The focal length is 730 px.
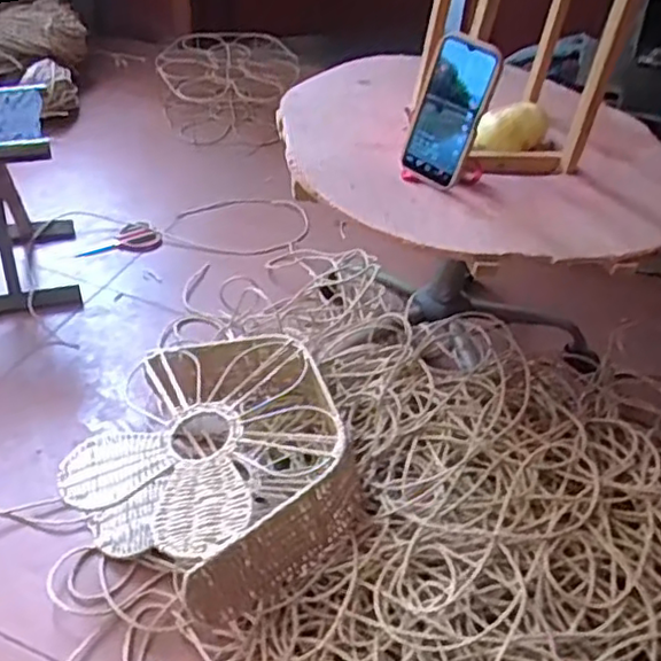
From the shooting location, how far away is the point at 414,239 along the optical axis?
78.9cm

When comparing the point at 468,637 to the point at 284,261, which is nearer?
the point at 468,637

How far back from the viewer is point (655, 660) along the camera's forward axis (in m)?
0.764

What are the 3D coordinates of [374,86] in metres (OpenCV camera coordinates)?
(0.062, -0.342, 1.026)

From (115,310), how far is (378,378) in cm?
51.7

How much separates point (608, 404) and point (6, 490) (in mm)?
800

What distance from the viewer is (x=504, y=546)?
2.648 ft

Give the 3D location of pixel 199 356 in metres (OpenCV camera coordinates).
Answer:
(-0.177, 0.035, 0.986)

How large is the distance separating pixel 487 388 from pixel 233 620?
414 millimetres

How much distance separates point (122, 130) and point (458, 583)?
1.314 m

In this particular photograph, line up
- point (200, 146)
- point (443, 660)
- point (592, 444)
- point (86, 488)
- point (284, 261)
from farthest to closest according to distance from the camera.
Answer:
point (200, 146), point (284, 261), point (592, 444), point (86, 488), point (443, 660)

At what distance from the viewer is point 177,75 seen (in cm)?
171.8

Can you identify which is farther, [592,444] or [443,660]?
[592,444]

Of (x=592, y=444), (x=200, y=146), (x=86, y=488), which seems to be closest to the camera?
(x=86, y=488)

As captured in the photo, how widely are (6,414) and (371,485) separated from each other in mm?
568

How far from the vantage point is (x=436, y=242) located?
79.0 centimetres

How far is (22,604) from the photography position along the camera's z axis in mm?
860

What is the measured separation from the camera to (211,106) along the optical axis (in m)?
1.723

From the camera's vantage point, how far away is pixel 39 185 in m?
1.540

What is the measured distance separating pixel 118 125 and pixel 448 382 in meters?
1.108

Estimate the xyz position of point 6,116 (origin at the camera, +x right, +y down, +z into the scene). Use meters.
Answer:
(-0.509, -0.336, 1.143)

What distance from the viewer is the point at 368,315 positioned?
3.757 feet

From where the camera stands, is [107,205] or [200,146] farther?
[200,146]
